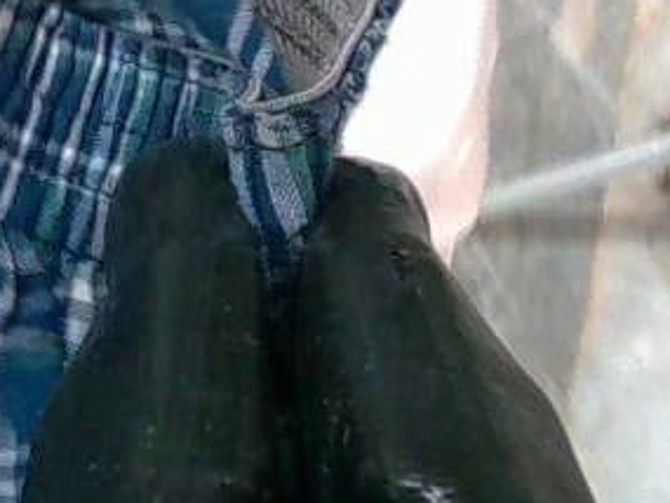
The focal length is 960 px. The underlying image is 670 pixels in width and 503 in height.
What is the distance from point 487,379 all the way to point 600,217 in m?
0.832

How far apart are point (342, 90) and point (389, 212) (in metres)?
0.016

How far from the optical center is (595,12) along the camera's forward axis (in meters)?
0.936

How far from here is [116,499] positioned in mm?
57

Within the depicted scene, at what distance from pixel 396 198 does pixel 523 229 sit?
31.07 inches

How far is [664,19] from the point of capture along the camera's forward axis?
94.2 cm

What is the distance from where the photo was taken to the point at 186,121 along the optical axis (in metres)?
0.110

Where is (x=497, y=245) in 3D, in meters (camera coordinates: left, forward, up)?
(-0.135, 0.845, 0.007)

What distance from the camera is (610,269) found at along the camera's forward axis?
2.803 feet

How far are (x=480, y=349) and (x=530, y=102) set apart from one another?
0.857 m

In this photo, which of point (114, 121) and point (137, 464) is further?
point (114, 121)

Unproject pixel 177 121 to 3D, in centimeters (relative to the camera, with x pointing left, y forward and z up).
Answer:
(1.8, 11.0, 1.5)

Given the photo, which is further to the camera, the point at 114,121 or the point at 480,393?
the point at 114,121

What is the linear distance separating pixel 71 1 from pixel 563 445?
78 mm

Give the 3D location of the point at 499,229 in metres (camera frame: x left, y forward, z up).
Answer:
(-0.138, 0.850, 0.021)

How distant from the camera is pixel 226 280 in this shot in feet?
0.222

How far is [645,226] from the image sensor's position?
872 millimetres

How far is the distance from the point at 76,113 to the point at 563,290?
30.06 inches

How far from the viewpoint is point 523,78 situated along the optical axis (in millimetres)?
902

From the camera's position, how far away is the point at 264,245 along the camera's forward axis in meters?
0.075
